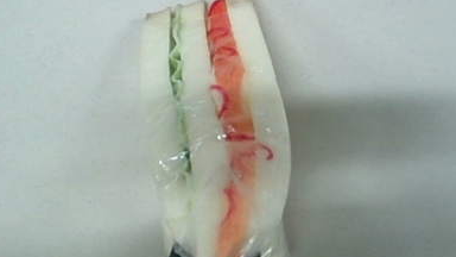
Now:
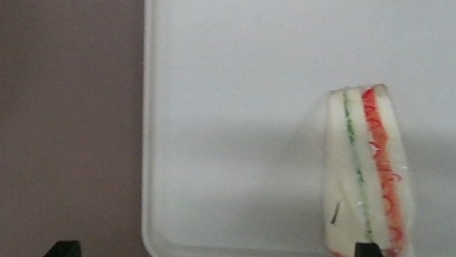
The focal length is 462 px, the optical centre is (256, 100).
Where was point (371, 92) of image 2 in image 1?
[220, 2]
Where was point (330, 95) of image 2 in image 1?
[146, 21]
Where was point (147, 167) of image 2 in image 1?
out of view
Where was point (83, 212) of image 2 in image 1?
out of view
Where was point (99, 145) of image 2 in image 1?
out of view
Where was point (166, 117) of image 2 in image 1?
out of view
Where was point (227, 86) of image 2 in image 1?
out of view
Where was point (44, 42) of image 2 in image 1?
out of view
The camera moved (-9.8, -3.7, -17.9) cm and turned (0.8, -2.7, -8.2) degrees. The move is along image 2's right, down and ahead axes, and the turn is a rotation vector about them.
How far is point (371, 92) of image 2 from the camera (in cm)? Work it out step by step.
Same point in image 1: (220, 2)
Lens distortion: small
Corrected for the turn = (220, 2) rotated by (-0.8, 2.7, 8.2) degrees = (256, 6)
Parallax in x = 256 - 371 = -115 px
Pixels from centre = 256 - 256 = 0 px
Depth = (focal length × move right - pixels from centre × move ahead) / parallax = (462 × (-9.8) - 0 × (-17.9)) / (-115) = (-4527.6 - 0) / (-115) = -4527.6 / (-115) = 39.4 cm
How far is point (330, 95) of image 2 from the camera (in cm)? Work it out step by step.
Same point in image 1: (146, 21)
Lens distortion: small
Corrected for the turn = (146, 21) rotated by (-0.8, 2.7, 8.2) degrees = (181, 15)
Parallax in x = 181 - 330 = -149 px
Pixels from centre = 181 - 256 = -75 px
Depth = (focal length × move right - pixels from centre × move ahead) / parallax = (462 × (-9.8) - (-75) × (-17.9)) / (-149) = (-4527.6 - 1342.5) / (-149) = -5870.1 / (-149) = 39.4 cm
